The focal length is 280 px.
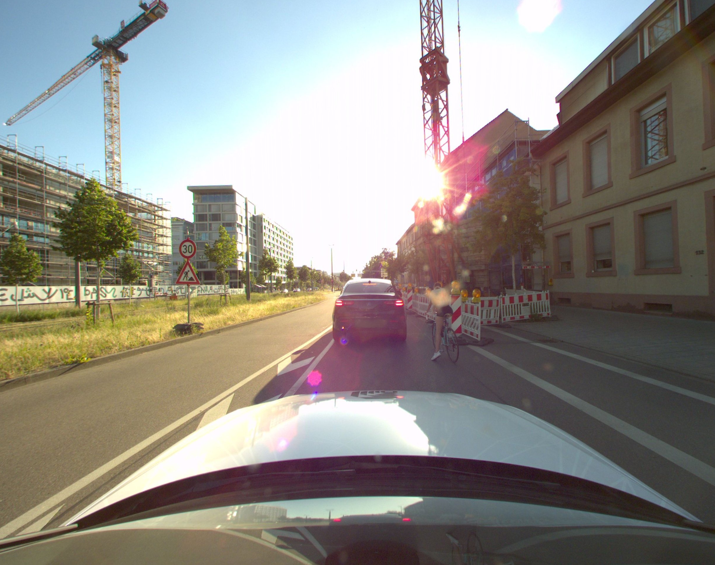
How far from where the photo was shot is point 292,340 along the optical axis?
318 inches

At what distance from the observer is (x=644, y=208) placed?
31.8 feet

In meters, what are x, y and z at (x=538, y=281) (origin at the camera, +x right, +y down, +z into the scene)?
(10.41, -0.05, 15.93)

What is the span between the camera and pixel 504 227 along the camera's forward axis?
11.2m

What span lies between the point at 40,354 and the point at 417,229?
47344mm

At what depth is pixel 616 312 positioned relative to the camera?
34.7ft

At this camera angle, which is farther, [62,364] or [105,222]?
[105,222]

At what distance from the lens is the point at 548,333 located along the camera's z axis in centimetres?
828

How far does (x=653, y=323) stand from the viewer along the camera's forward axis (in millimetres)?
8220

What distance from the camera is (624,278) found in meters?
10.5

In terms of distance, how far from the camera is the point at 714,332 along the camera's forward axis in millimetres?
6546

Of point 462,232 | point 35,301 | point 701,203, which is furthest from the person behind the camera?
point 35,301

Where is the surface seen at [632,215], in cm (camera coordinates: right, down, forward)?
(1028, -247, 1014)

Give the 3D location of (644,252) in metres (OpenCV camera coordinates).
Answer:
(10.46, -1.06, 9.87)

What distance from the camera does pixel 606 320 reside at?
9.15 meters

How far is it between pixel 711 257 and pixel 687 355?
5144mm

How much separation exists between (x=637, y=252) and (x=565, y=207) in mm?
4408

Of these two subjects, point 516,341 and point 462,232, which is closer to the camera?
point 516,341

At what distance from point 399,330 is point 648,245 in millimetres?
9933

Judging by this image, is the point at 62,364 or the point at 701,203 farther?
the point at 701,203

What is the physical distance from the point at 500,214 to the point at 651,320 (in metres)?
5.99

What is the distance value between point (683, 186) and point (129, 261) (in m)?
42.5

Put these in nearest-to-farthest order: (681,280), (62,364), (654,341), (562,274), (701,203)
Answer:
(62,364)
(654,341)
(701,203)
(681,280)
(562,274)
